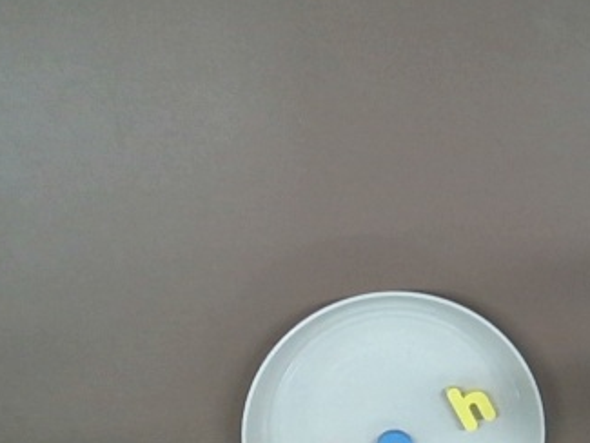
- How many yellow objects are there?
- Just one
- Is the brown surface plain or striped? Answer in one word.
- Plain
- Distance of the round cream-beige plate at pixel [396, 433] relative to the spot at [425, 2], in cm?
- About 27.9 centimeters
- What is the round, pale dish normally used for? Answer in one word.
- Serving
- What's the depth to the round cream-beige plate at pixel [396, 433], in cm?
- About 46.1 centimeters
